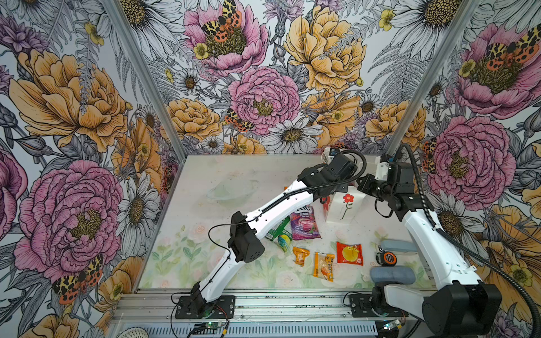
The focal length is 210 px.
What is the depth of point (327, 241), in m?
0.913
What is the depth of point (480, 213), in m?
0.713
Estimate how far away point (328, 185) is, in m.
0.574
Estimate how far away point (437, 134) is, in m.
0.900
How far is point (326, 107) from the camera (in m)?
1.038
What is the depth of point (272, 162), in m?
1.222
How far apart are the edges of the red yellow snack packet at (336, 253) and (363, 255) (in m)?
0.107
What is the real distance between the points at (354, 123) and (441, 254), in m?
0.799
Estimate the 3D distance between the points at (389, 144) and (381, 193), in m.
0.657
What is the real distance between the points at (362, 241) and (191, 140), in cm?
100.0
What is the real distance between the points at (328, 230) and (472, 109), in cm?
68.6
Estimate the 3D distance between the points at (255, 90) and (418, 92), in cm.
73.6
